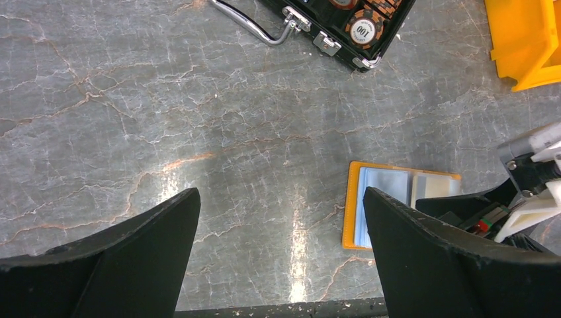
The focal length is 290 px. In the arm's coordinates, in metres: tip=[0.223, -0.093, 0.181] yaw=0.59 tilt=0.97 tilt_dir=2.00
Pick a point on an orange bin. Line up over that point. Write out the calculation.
Orange bin: at (524, 20)
Where the gripper would land: (247, 187)
Offset right in the picture ~ 0.333 m
Offset up in the picture ~ 0.204 m
Picture right, in the arm's axes = (cos(yaw), sin(yaw)) = (cos(0.59), sin(0.59)) = (0.831, 0.556)
Picture up, in the arm's axes = (-sin(yaw), cos(yaw)) = (-0.556, 0.831)
Move = offset right * picture right + offset up * picture up = 0.333 * (0.831, 0.556) + 0.204 * (-0.556, 0.831) = (0.163, 0.355) m
Target = tip + move = (0.223, -0.093) + (0.163, 0.355) = (0.386, 0.262) m
Length of the move = sqrt(0.163**2 + 0.355**2) = 0.391 m
Already lined up (within 0.02 m)? 0.391 >= 0.02, so no
